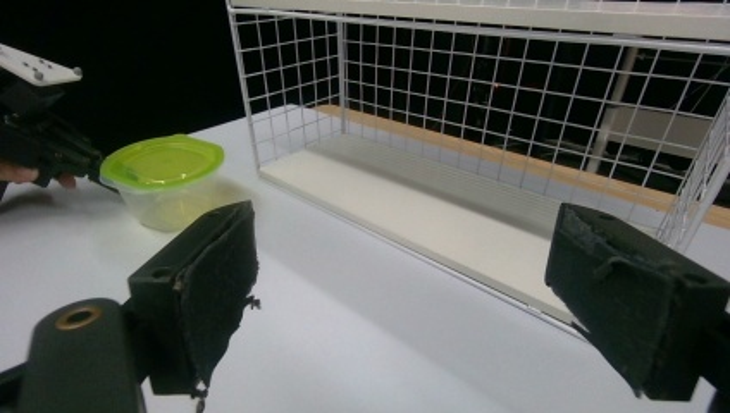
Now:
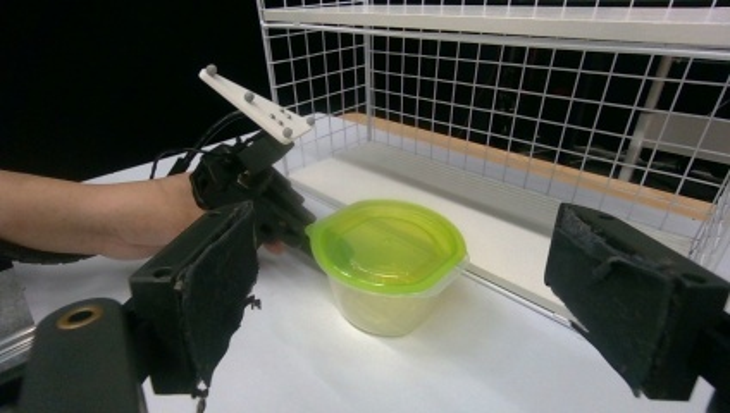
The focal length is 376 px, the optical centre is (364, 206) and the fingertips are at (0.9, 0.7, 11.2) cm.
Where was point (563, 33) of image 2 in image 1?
[536, 23]
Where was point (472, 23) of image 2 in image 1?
[446, 11]
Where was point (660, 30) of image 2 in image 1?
[631, 20]
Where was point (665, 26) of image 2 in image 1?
[636, 17]
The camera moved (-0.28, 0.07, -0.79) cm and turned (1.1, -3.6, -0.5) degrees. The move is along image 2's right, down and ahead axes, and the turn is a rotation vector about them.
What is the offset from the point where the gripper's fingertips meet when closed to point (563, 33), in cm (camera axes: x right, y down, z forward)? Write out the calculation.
Same point in image 1: (536, 23)
Lens distortion: small
Corrected for the turn = (536, 23) rotated by (-1.1, 3.6, 0.5) degrees = (565, 28)
Disparity in y = 28 - 33 = -5 px, too small to triangulate
Depth ≈ 20.6 cm
Right of the camera ≈ 11.1 cm
Down from the camera ≈ -9.6 cm
From the fingertips = (right, down, depth) - fingertips = (11.1, -9.6, 20.6) - (0.9, 0.7, 11.2) = (10.2, -10.3, 9.4) cm
Between the fingers? no
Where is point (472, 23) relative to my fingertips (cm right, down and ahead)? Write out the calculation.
Same point in image 1: (446, 11)
Lens distortion: small
Corrected for the turn = (446, 11) rotated by (-1.1, 3.6, 0.5) degrees = (472, 18)
Disparity in y = 18 - 23 = -5 px, too small to triangulate
Depth ≈ 23.9 cm
Right of the camera = (x - centre x) · depth / focal length = (472 - 364) · 23.9 / 376 = 6.9 cm
Down from the camera = (y - centre y) · depth / focal length = (23 - 206) · 23.9 / 376 = -11.6 cm
From the fingertips = (right, down, depth) - fingertips = (6.9, -11.6, 23.9) - (0.9, 0.7, 11.2) = (6.0, -12.3, 12.7) cm
Between the fingers? no
